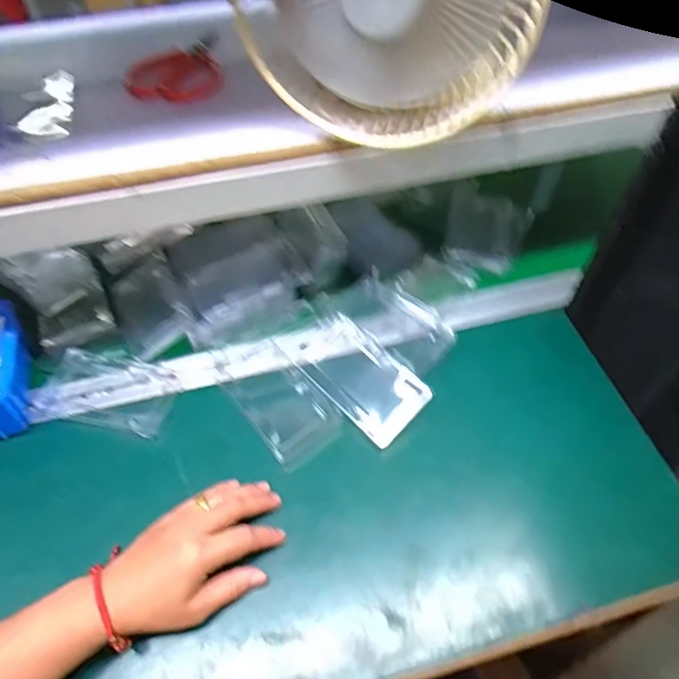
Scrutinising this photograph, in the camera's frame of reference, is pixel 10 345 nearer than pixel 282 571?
No

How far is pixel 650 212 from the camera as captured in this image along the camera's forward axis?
0.44 m

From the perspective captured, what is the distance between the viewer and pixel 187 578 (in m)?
0.38

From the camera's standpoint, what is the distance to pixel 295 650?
39.3 cm

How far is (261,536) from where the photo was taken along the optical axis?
41.4cm

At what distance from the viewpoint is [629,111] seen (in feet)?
1.46

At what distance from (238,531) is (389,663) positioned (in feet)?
0.49

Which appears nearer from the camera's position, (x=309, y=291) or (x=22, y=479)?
(x=22, y=479)

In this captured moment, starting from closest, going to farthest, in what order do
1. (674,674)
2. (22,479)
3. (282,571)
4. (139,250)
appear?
(282,571)
(22,479)
(139,250)
(674,674)

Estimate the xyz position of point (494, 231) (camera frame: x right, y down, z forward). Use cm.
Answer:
(19.4, -13.5, 63.8)

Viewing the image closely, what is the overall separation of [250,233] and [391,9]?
360mm

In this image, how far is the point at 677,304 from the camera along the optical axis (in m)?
0.43

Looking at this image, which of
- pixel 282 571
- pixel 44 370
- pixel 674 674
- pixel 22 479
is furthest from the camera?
pixel 674 674

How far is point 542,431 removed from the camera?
0.49 m

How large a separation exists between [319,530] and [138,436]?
190mm

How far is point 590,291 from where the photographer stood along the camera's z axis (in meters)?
0.54

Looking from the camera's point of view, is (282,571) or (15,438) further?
(15,438)

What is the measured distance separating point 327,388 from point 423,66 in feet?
0.98

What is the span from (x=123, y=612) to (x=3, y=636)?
83 mm

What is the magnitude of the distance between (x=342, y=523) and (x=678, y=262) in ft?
1.18

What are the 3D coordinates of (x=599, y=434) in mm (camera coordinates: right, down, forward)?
(249, 91, 488)

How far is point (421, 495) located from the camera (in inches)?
18.41

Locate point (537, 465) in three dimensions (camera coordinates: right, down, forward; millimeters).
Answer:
(188, 119, 484)
